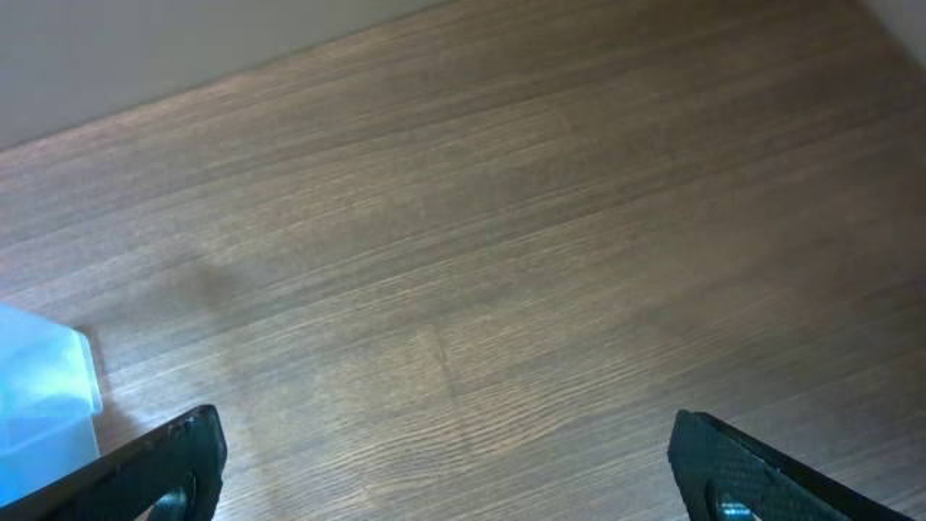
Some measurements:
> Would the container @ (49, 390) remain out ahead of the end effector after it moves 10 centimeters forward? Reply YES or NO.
YES
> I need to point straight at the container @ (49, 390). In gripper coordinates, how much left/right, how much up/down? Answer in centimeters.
26.8 left; 13.3 down
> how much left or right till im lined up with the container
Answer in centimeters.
26.8 left
